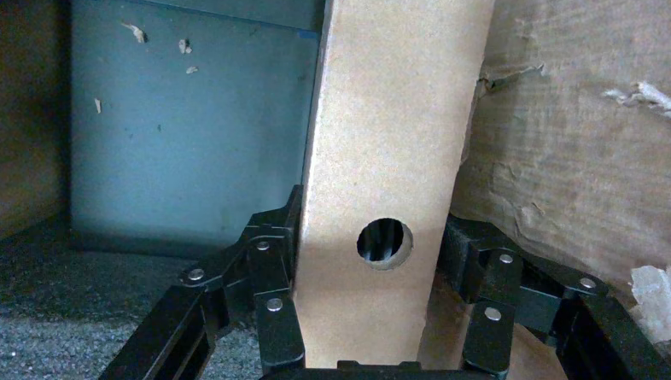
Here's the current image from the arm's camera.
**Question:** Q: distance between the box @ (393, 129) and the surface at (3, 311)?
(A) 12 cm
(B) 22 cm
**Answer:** B

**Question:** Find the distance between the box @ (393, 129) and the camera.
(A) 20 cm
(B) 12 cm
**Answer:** B

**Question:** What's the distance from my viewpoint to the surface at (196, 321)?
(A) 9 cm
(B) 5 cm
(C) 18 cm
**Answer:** A

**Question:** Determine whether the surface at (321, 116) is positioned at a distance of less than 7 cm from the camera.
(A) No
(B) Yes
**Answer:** A

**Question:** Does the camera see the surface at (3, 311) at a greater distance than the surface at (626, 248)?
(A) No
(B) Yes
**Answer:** B

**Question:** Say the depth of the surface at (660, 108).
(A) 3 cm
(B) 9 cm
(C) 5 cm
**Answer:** B

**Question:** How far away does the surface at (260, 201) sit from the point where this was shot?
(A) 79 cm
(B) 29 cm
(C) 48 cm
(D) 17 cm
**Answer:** B

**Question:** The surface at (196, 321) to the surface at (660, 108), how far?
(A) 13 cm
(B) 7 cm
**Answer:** A

